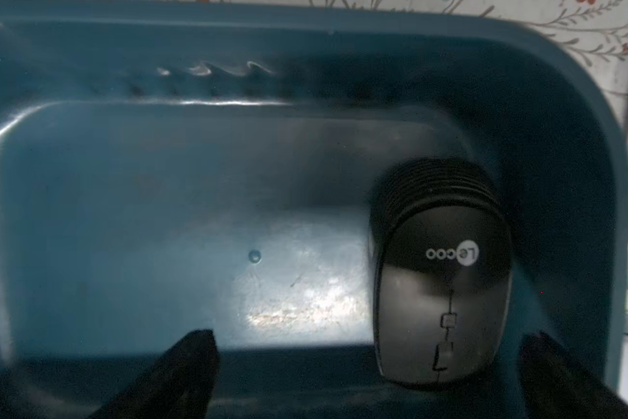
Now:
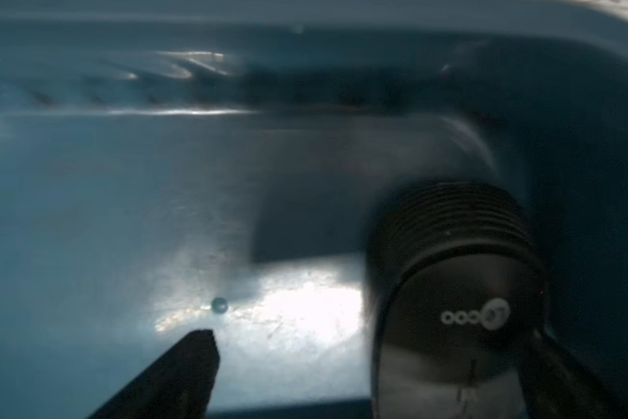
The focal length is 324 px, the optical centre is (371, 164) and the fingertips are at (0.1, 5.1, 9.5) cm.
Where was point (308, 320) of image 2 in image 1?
[323, 272]
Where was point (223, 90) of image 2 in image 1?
[266, 86]
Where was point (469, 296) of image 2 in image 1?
[447, 238]
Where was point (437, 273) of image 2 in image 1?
[423, 219]
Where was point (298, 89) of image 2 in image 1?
[321, 86]
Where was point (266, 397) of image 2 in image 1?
[288, 338]
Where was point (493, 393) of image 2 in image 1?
[469, 323]
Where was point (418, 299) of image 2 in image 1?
[408, 239]
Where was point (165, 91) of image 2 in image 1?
[223, 86]
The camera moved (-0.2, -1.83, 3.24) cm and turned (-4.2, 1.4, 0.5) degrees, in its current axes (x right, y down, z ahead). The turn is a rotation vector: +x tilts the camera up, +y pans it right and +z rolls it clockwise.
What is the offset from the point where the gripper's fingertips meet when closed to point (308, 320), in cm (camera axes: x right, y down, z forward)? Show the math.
Match in image 1: (323, 272)
Lens distortion: small
With the camera's turn undone = (323, 272) rotated by (4.2, -1.4, -0.5) degrees = (317, 247)
Shift in y = 247 - 320 = -73 px
Pixels from centre = 247 - 164 = 83 px
Depth = (focal length * move down - pixels from centre * move ahead) / shift = (324 * (-1.83) - 83 * 3.24) / (-73) = (-592.92 - 268.92) / (-73) = -861.84 / (-73) = 11.8 cm
Right of the camera ≈ -2.3 cm
Down from the camera ≈ 5.3 cm
Offset = (right, down, depth) - fingertips = (-2.3, 5.3, 11.8) - (0.1, 5.1, 9.5) = (-2.4, 0.2, 2.3) cm
If I closed now, would that point be between the fingertips? no
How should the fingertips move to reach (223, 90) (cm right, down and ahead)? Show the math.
Match in image 1: (266, 86)
Lens distortion: small
With the camera's turn undone = (266, 86) rotated by (4.2, -1.4, -0.5) degrees = (254, 61)
Shift in x = 254 - 223 = 31 px
Pixels from centre = 254 - 371 = -117 px
Depth = (focal length * move right - pixels from centre * move ahead) / shift = (324 * (-0.2) - (-117) * 3.24) / 31 = (-64.8 - (-379.08)) / 31 = 314.28 / 31 = 10.1 cm
Right of the camera ≈ -4.6 cm
Down from the camera ≈ -2.1 cm
Offset = (right, down, depth) - fingertips = (-4.6, -2.1, 10.1) - (0.1, 5.1, 9.5) = (-4.7, -7.2, 0.6) cm
If I closed now, would that point be between the fingertips? no
